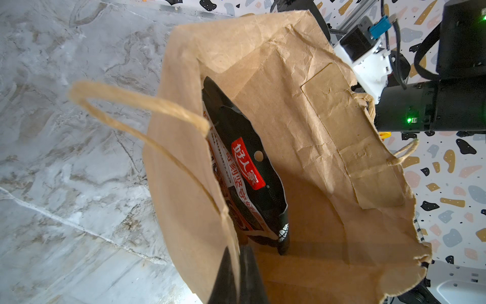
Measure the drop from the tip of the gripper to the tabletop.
26.9 centimeters.

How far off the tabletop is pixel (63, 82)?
0.0 centimeters.

